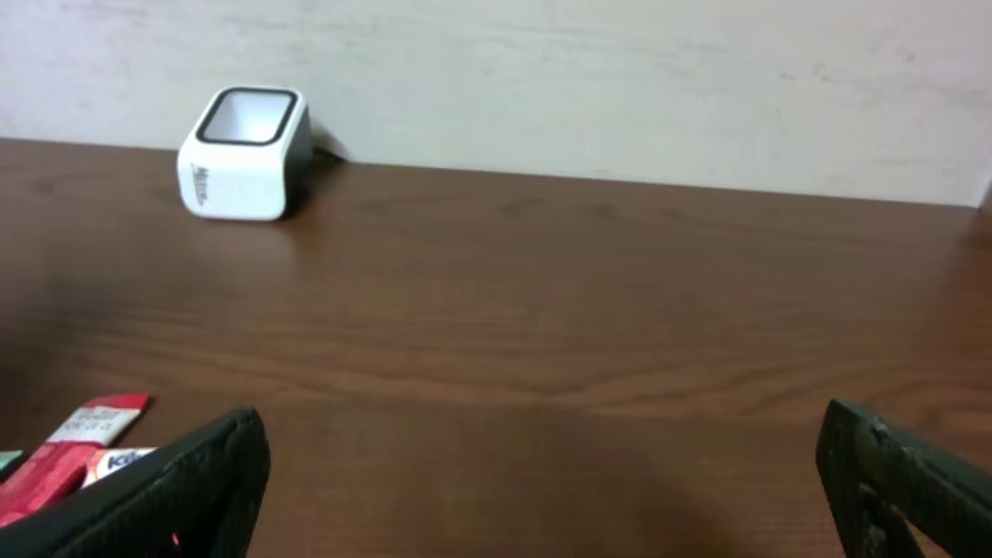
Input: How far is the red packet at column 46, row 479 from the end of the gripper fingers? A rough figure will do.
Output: 28 centimeters
